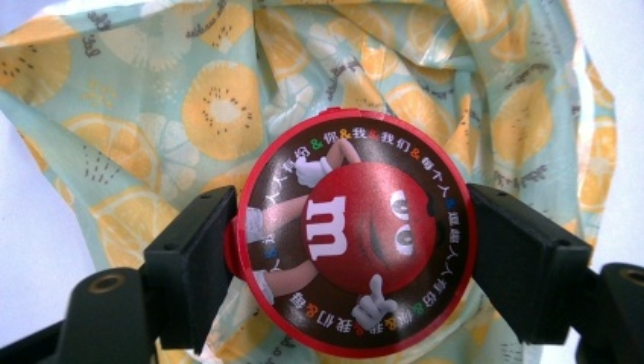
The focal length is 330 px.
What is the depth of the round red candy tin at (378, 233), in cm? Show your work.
Physical size ≈ 6.2 cm
Edges: (237, 233), (474, 233)
Size in pixels = 474 - 237 = 237 px
Distance from the camera = focal length × physical size / size in pixels = 330 × 6.2 / 237 = 8.6 cm
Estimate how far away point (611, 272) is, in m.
0.063
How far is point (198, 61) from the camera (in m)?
0.164
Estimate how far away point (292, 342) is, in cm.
12.0
